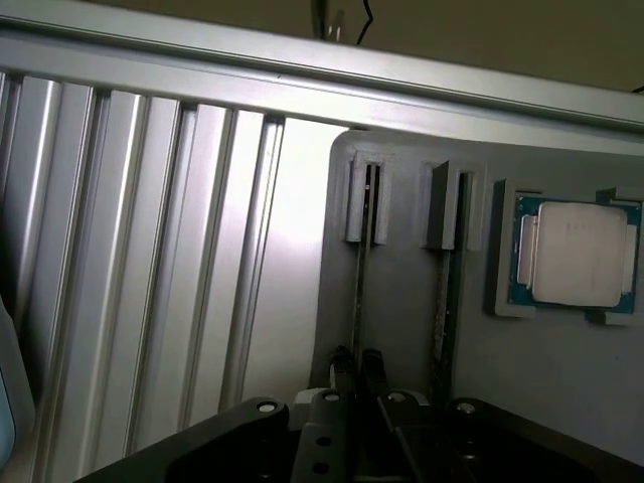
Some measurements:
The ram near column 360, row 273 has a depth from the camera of 17.6 centimetres.
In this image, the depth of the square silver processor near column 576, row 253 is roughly 16.5 centimetres.
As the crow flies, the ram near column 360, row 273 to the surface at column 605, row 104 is 14.0 centimetres.
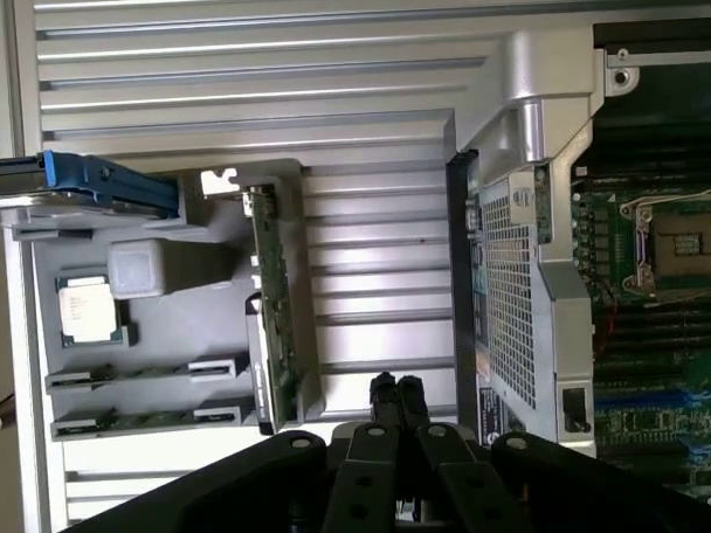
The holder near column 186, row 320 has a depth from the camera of 36.3 centimetres.
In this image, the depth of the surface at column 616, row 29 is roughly 19.4 centimetres.
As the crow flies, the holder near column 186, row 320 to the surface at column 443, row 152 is 24.1 centimetres.
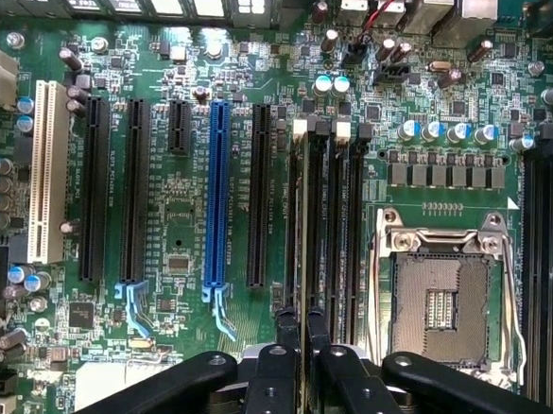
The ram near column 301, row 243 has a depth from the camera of 18.5 centimetres.
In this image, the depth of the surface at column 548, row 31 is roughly 19.7 centimetres.
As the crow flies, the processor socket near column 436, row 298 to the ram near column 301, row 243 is 7.5 centimetres.
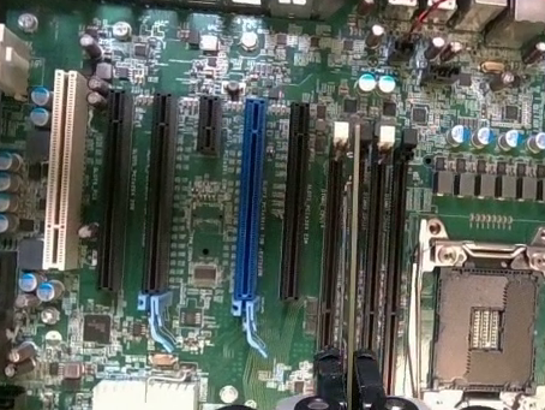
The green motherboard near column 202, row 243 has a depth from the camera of 22.1 centimetres.
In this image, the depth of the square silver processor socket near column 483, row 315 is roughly 21.6 centimetres.
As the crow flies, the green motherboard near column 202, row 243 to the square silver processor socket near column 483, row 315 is 13.7 centimetres.
